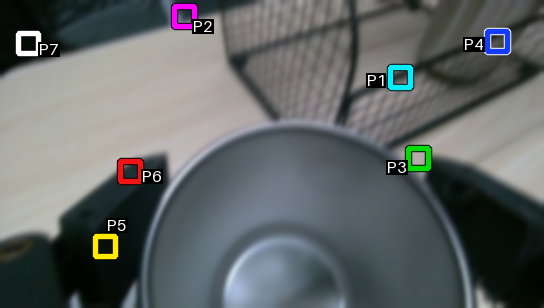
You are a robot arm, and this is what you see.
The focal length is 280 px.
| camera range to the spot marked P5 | 6.1cm |
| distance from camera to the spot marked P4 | 27.9cm |
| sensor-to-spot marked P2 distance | 164.7cm |
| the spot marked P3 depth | 26.3cm |
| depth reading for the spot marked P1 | 17.8cm |
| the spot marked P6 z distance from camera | 7.8cm |
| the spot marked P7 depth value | 123.1cm |
